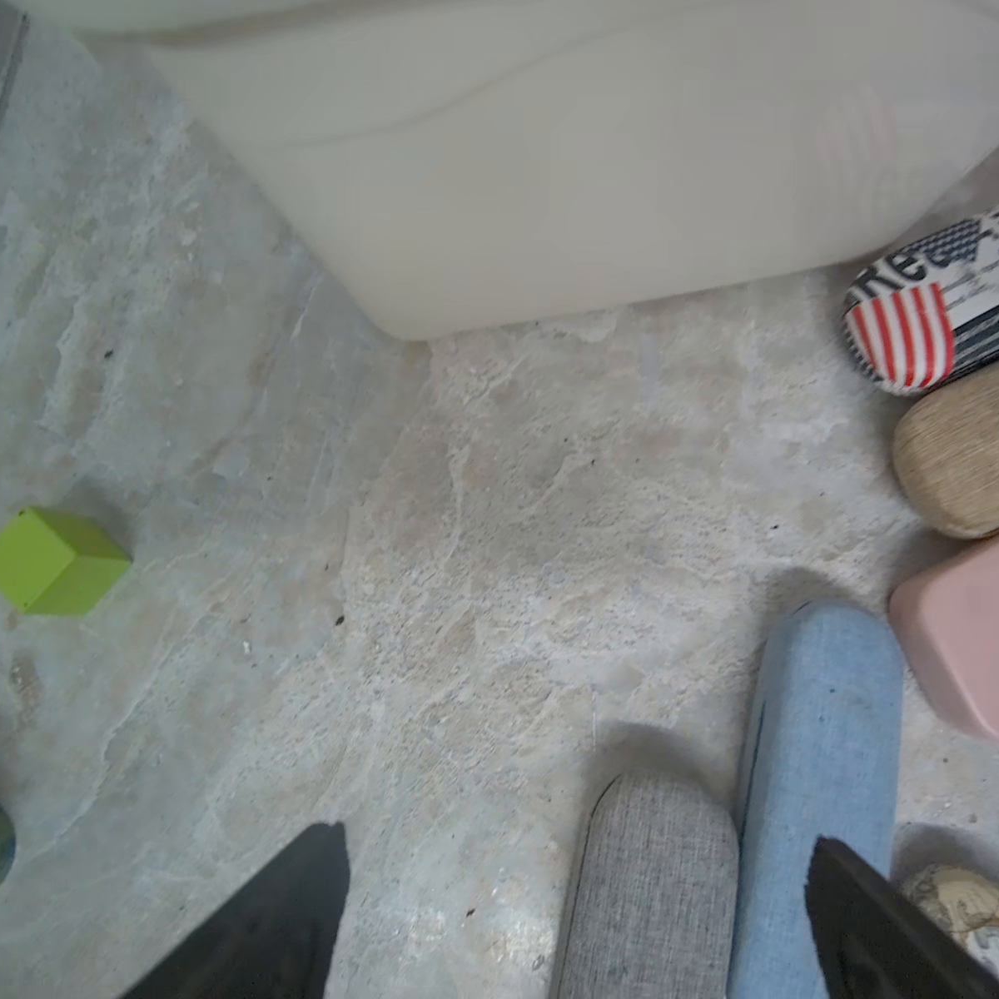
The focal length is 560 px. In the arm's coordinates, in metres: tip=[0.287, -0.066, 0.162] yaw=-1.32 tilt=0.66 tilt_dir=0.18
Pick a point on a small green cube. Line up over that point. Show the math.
Small green cube: pixel (51, 559)
Where the gripper would land: (562, 717)
Offset right in the image ≈ -0.203 m
Offset up in the image ≈ 0.061 m
Image right, in the arm's axes = (cos(yaw), sin(yaw)) = (cos(-1.32), sin(-1.32)) = (0.248, -0.969)
Image up, in the arm's axes = (-sin(yaw), cos(yaw)) = (0.969, 0.248)
Move = offset right · image right + offset up · image up = -0.203 · (0.248, -0.969) + 0.061 · (0.969, 0.248) = (0.009, 0.212) m
Goal = tip + move = (0.287, -0.066) + (0.009, 0.212) = (0.296, 0.146) m
Distance to move = √(0.009² + 0.212²) = 0.212 m
Lined up to begin with (within 0.02 m)? 0.212 ≥ 0.02, so no
